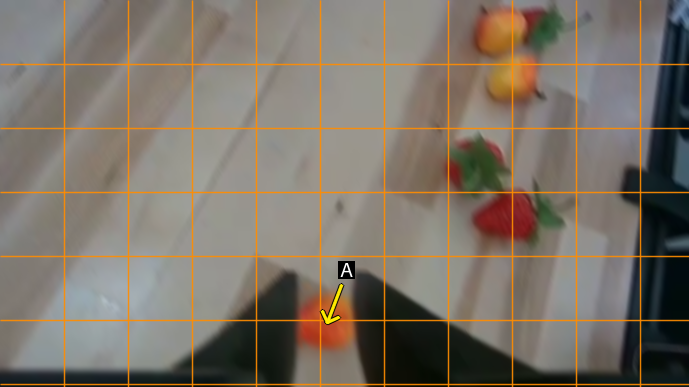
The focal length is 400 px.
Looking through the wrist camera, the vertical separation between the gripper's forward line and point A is 0.063m down.
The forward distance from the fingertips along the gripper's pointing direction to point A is 0.076m.
